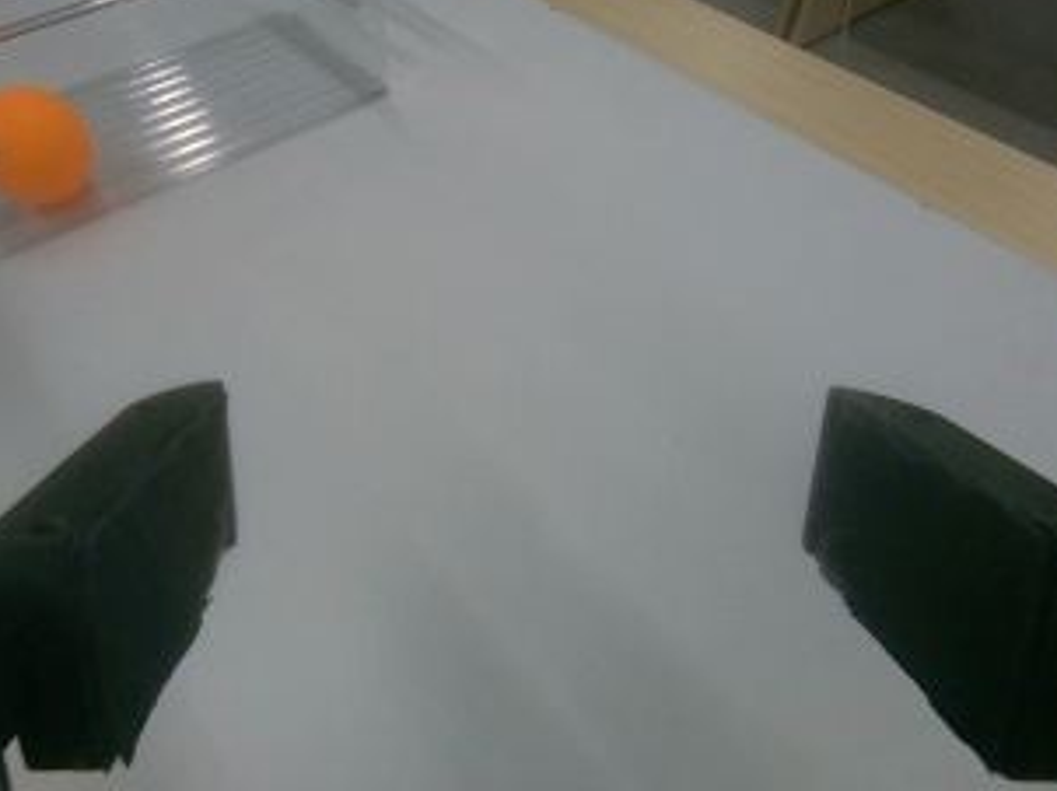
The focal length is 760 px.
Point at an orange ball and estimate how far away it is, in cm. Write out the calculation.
Pixel: (33, 152)
Edge pixels: (29, 89), (29, 201)
Size in the image = 201 − 89 = 112 px
Physical size ≈ 3.8 cm
Depth = focal length × physical size / size in the image = 760 × 3.8 / 112 = 25.8 cm
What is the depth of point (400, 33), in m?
0.363
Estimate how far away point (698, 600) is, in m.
0.191
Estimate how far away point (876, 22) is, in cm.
163.8
